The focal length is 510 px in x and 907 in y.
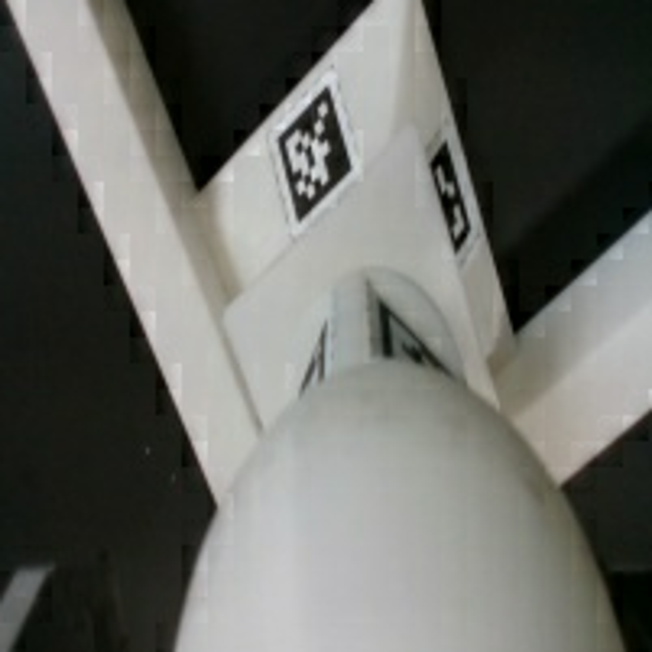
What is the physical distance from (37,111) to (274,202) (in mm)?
88

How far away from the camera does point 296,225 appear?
0.548ft

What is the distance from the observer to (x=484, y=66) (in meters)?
0.18

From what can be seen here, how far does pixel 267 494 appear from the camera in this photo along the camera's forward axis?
0.06 metres

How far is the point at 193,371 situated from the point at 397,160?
8.1 centimetres

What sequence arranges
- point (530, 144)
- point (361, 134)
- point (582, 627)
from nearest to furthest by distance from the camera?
point (582, 627) < point (361, 134) < point (530, 144)

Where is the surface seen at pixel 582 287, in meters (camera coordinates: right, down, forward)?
(0.093, -0.008, 0.190)

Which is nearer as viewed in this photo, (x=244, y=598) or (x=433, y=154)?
(x=244, y=598)

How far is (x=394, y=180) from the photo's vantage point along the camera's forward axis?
124mm

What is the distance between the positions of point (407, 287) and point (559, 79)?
0.11 m

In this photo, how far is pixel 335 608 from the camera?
5.3 cm

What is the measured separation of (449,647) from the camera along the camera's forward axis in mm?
51

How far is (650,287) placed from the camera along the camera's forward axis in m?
0.17

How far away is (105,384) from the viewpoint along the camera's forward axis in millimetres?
202

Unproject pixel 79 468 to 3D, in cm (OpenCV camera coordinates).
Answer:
(-10.1, 3.3, 20.9)

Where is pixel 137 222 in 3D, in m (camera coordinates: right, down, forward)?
(-0.058, -0.018, 0.158)

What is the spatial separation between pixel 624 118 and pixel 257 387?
141mm

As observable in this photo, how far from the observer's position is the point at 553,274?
193 mm

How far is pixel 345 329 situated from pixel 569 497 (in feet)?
0.55

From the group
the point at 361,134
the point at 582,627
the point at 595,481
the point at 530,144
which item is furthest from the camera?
the point at 595,481

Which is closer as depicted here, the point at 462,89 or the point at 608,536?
the point at 462,89

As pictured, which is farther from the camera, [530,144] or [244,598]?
[530,144]

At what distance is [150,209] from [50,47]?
0.123 ft
